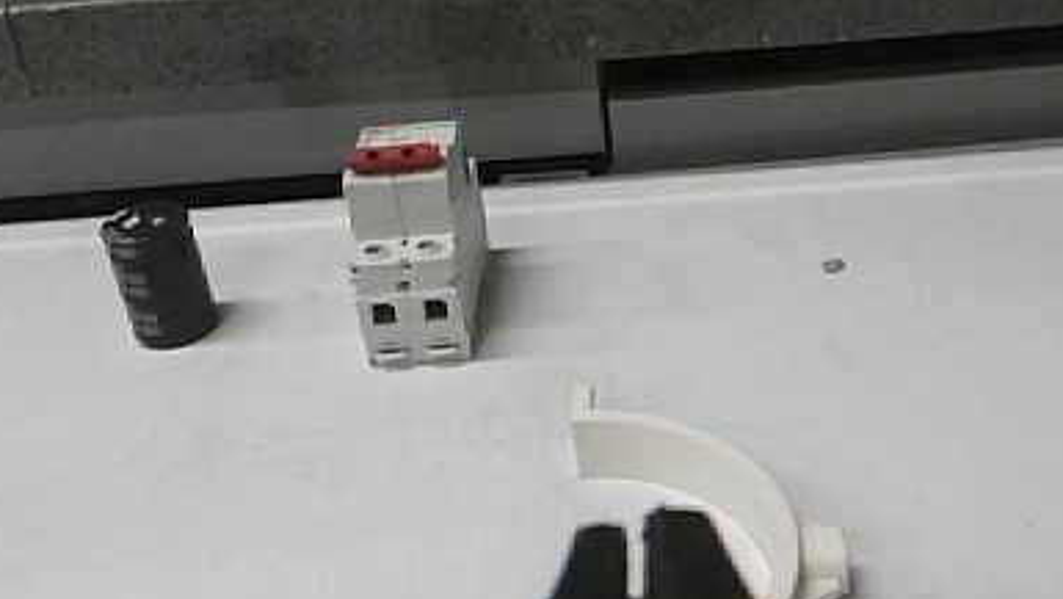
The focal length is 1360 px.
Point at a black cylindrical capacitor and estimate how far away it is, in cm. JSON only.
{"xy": [150, 241], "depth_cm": 47.7}
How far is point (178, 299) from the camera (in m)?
0.488
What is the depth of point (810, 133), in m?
0.586
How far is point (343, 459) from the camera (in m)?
0.428
